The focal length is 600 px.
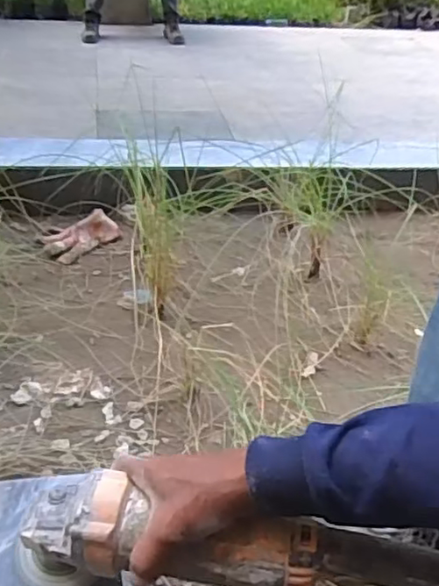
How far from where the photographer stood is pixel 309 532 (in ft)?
1.490

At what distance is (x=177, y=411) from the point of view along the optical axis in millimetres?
834

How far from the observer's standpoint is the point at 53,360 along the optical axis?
35.42 inches

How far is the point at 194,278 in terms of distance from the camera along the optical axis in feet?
3.640

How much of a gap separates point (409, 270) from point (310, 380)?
1.387 ft

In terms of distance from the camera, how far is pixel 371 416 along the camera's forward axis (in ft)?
1.360

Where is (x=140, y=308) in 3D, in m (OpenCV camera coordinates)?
(-0.138, 0.027, 1.034)

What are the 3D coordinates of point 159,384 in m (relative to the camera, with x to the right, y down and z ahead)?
(-0.089, 0.134, 0.867)

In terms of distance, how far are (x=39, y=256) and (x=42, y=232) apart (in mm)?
84

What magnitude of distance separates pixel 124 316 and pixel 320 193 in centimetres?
49.0

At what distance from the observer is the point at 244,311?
104.8cm

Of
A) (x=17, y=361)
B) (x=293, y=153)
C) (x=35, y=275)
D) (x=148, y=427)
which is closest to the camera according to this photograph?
(x=148, y=427)

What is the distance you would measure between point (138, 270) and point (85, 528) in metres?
0.689

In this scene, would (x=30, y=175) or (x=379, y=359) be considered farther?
(x=30, y=175)

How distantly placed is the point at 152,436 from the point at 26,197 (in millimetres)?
626

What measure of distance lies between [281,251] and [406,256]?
0.270 meters

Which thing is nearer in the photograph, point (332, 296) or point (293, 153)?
point (332, 296)

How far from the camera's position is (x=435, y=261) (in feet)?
4.133

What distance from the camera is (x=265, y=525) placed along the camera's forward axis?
1.470 feet

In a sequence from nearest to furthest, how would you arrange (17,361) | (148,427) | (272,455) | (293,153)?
(272,455), (148,427), (17,361), (293,153)

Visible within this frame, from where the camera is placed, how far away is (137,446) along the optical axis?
784mm

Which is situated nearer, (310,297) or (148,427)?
(148,427)

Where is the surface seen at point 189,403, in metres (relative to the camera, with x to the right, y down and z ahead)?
(-0.043, 0.157, 0.845)
